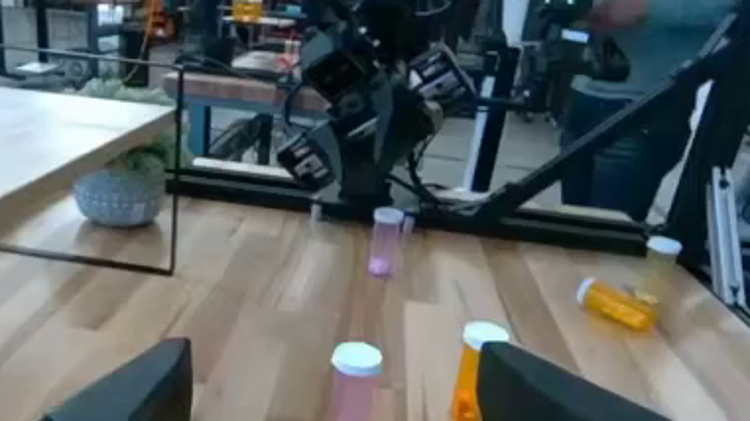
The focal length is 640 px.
> Relative to the gripper, how far over to the left or right is the pink bottle at (357, 357)? Give it in inches. Return JSON. Use signs: + is left.
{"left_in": -1.0}
> How far forward along the gripper's pointing direction does the pink bottle at (357, 357) sit relative to the gripper's fingertips? Give it in inches. Return JSON.
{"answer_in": 8.4}
